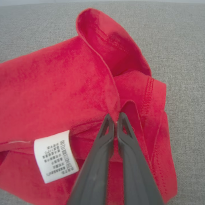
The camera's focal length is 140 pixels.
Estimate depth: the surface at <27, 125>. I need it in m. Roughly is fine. 0.12 metres
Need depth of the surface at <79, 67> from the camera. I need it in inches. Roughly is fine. 5 inches
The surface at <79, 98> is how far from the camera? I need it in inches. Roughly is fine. 5 inches
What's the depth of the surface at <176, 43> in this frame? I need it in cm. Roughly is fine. 18 centimetres
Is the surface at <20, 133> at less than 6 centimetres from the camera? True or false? false
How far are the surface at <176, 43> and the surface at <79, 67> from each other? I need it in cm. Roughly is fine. 14 centimetres
